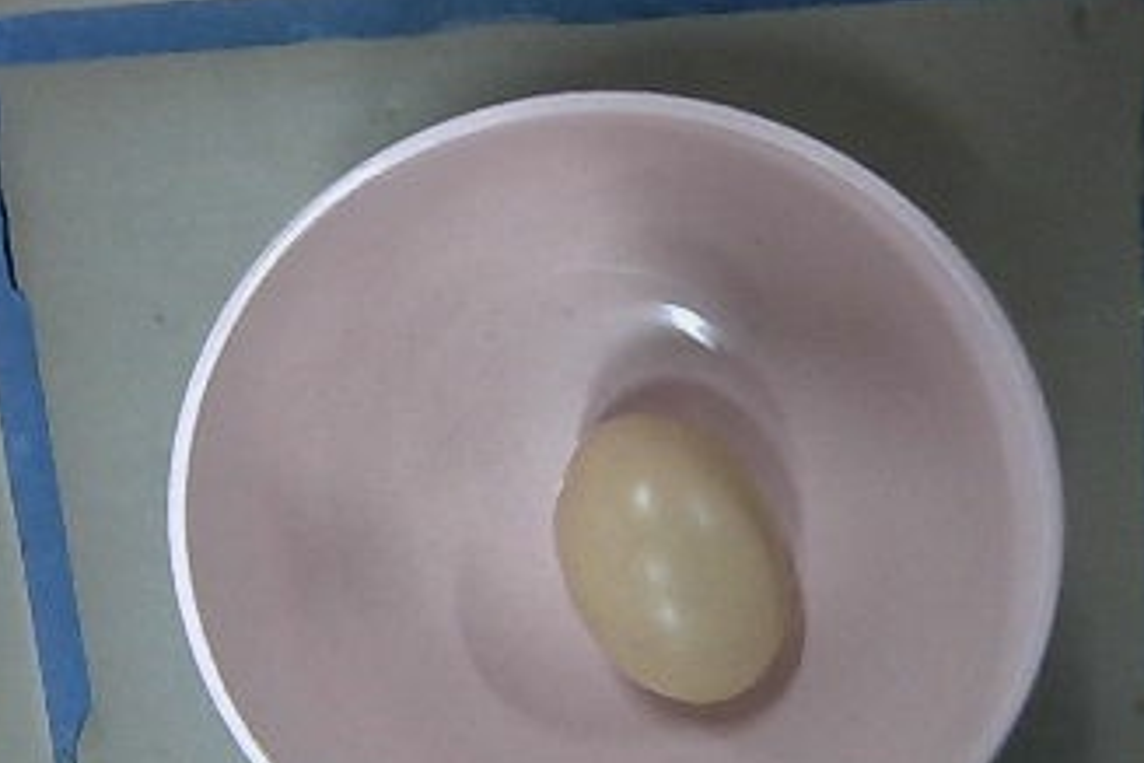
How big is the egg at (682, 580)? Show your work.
True span ≈ 5.9 cm
Edges: (603, 421), (739, 694)
Span in the image = √((739 - 603)² + (694 - 421)²) = 305 px
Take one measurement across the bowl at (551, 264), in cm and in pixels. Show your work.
True span ≈ 15.0 cm
Edges: (169, 519), (1061, 519)
Span in the image = 1061 - 169 = 892 px
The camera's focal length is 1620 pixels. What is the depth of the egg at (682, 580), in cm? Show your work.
Depth = focal length × true span / span in the image = 1620 × 5.9 / 305 = 31.3 cm
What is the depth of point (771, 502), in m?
0.334
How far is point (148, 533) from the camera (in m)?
0.343
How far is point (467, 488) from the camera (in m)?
0.334
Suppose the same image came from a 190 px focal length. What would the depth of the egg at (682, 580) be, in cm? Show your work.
Depth = focal length × true span / span in the image = 190 × 5.9 / 305 = 3.7 cm
